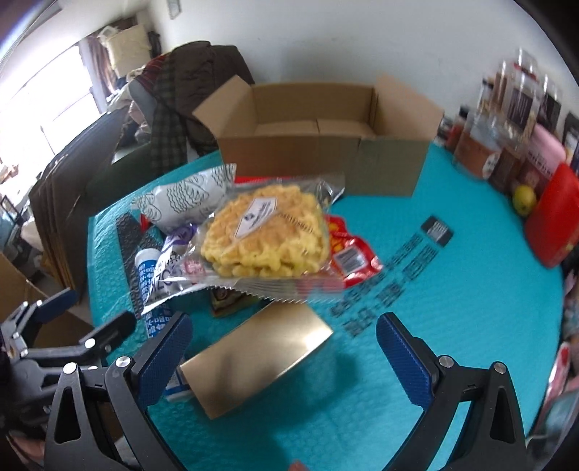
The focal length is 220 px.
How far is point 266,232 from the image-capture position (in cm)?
12.7

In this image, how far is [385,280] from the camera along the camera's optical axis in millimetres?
190

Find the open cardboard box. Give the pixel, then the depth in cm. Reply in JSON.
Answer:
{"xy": [326, 144], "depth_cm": 19.5}

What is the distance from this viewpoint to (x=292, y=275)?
123mm

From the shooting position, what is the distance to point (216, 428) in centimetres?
12.4

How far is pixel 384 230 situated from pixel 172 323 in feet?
0.71

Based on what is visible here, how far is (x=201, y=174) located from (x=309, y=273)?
130mm

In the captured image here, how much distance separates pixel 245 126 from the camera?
1.001ft

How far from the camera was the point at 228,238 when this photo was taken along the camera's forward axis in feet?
0.43

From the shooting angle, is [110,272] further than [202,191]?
Yes

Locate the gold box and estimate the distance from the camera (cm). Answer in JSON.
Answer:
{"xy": [257, 359], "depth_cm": 12.6}

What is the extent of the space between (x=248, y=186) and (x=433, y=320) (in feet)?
0.67

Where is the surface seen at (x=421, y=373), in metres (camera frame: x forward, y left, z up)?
(0.060, -0.049, -0.046)

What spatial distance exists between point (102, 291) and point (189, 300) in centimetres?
12.6

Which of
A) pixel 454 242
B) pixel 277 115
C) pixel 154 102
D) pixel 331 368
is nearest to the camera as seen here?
pixel 331 368

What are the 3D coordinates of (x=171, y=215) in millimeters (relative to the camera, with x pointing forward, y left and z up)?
(179, 102, 28)

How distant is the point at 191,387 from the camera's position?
11.4 cm

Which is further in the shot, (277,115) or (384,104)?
(277,115)

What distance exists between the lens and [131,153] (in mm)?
733
